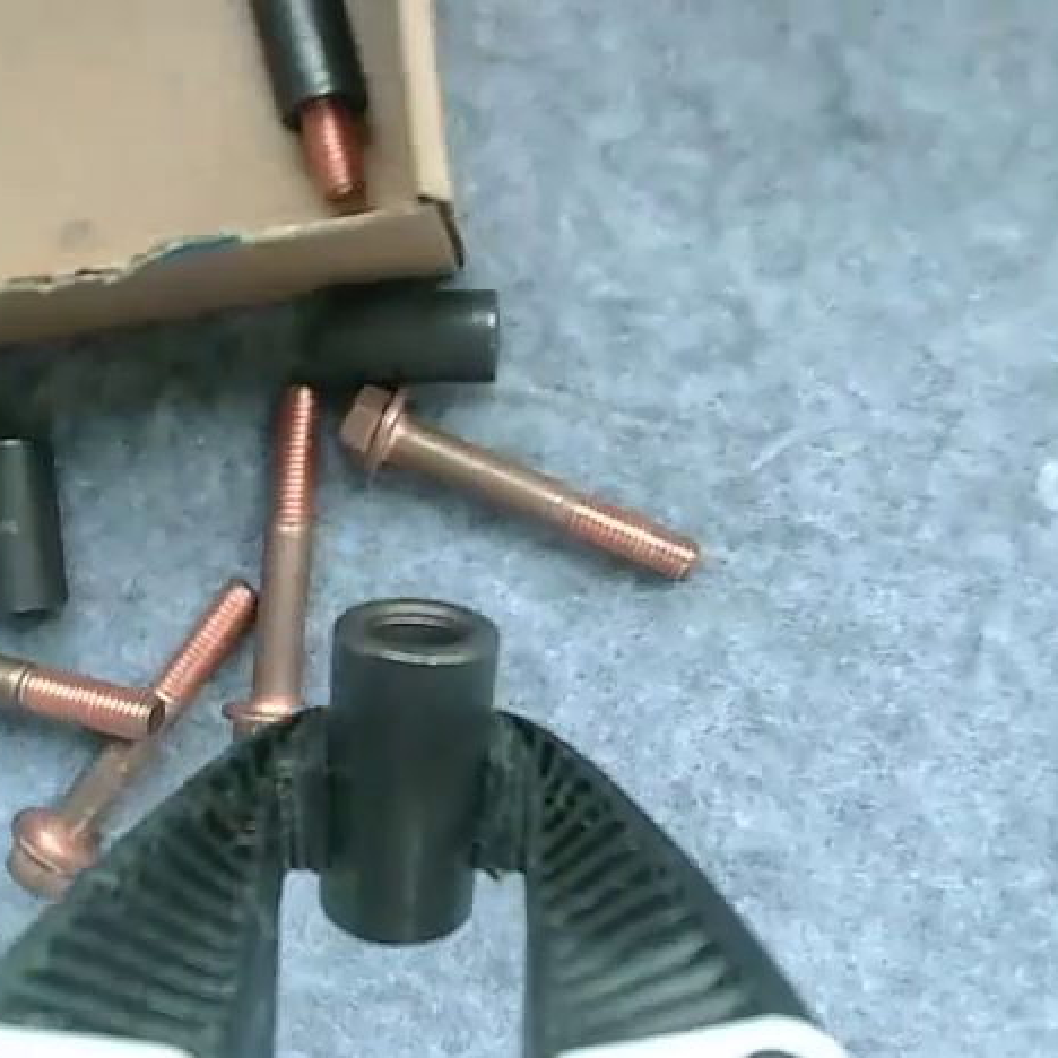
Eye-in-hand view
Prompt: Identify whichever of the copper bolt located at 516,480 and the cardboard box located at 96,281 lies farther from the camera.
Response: copper bolt

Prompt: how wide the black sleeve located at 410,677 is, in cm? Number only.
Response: 1.4

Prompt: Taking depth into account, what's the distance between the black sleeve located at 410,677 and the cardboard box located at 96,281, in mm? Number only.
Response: 101

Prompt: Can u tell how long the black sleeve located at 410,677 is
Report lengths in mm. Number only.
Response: 37

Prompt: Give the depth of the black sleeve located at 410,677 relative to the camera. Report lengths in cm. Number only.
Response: 10.2

